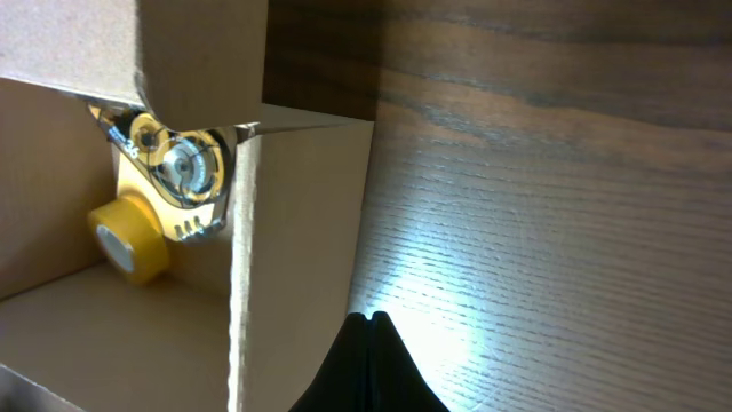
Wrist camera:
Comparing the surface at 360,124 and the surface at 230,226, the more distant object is the surface at 230,226.
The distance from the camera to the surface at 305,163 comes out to 12.7 centimeters.
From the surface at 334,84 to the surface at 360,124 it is 3.4 centimeters.
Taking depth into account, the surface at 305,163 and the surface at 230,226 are 12.6 centimeters apart.
